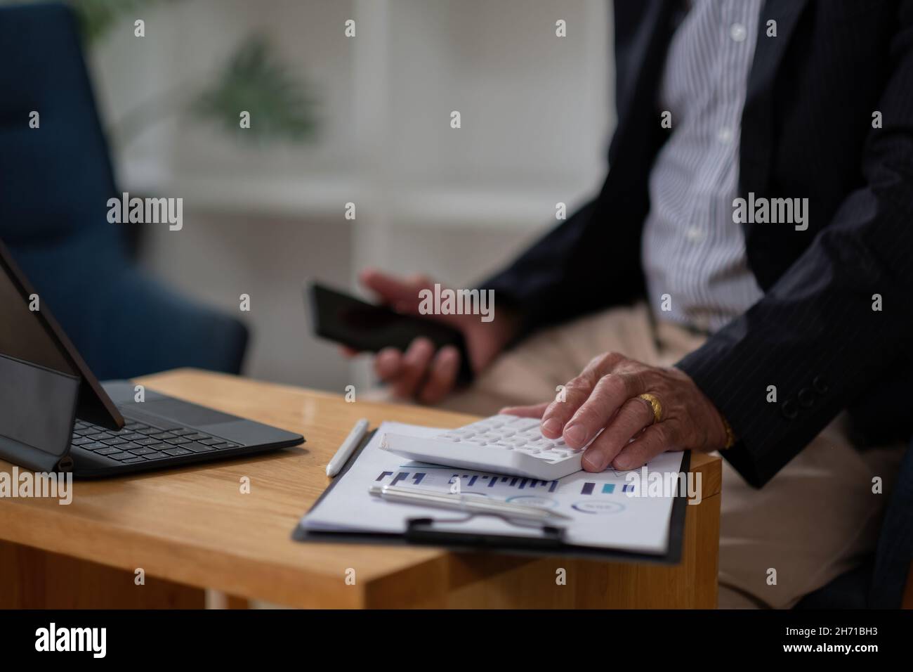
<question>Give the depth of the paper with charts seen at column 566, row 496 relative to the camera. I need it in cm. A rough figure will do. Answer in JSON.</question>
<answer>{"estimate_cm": 90}</answer>
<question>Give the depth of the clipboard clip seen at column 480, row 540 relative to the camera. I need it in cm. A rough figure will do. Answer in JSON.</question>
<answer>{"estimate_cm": 82}</answer>
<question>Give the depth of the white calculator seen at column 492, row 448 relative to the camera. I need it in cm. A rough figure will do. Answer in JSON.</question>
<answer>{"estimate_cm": 93}</answer>
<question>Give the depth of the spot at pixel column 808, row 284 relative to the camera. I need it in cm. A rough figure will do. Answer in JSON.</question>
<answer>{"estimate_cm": 117}</answer>
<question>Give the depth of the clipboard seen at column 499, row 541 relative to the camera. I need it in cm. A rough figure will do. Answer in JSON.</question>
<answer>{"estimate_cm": 82}</answer>
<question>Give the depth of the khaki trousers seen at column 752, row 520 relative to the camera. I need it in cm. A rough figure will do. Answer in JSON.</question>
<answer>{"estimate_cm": 119}</answer>
